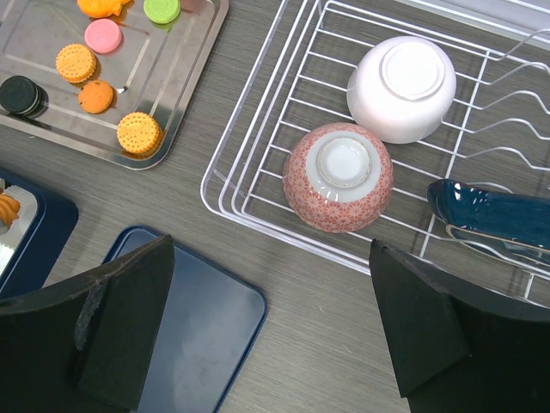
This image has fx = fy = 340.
> Which of the pink patterned bowl near (339, 171) or the orange cookie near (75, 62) would throw a shadow covering less area if both stood equally far from a single light?
The orange cookie
> Moving the orange cookie which way, left or right, would make it less off-centre in the picture?
Right
> Does the orange cookie need a bigger clear spot on the shelf than the pink patterned bowl near (339, 171) before the robot sets it down?
No
